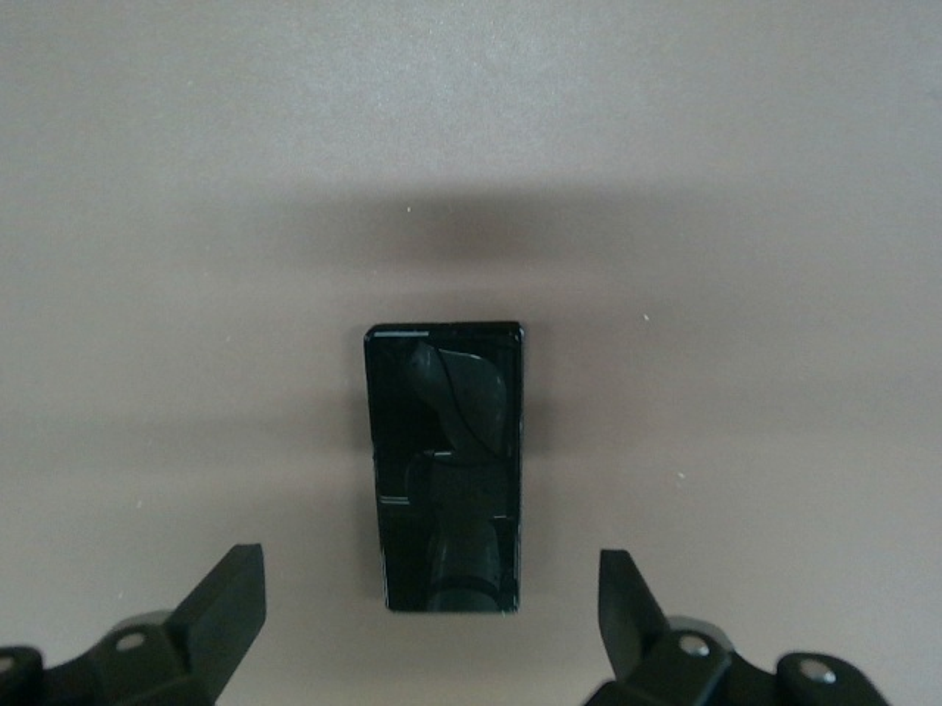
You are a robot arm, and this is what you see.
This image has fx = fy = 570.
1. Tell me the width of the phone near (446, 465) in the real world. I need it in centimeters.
7.0
